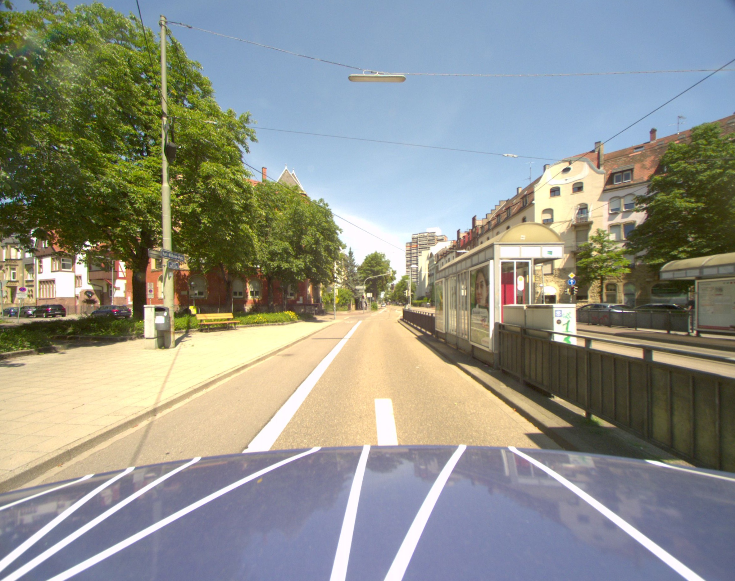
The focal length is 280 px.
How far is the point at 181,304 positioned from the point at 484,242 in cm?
5233

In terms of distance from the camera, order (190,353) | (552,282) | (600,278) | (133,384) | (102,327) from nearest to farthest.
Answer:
(133,384)
(190,353)
(102,327)
(600,278)
(552,282)

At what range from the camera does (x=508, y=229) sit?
157ft

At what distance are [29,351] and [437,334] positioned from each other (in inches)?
468

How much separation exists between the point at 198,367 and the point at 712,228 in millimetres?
29466

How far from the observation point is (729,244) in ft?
59.5

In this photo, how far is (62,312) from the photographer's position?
3506 cm

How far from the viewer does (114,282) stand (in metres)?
41.6

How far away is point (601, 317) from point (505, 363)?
45.8ft

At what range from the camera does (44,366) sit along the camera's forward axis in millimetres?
6543

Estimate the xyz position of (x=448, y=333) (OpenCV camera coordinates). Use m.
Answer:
(2.66, 1.40, 9.20)

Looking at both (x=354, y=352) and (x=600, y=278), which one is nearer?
(x=354, y=352)

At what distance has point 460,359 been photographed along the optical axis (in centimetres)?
751

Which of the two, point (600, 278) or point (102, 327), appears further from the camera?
point (600, 278)

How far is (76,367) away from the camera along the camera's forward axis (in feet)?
21.3

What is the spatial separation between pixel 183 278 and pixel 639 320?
122ft

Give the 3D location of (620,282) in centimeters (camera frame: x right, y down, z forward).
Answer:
(3022, -90, 3378)

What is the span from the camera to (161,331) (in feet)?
26.8

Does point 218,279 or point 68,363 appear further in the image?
point 218,279

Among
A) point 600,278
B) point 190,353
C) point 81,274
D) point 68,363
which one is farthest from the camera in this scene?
point 81,274

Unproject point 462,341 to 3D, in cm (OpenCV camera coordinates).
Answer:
(258, 139, 761)

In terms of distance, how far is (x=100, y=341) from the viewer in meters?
10.0

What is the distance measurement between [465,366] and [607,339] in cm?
919
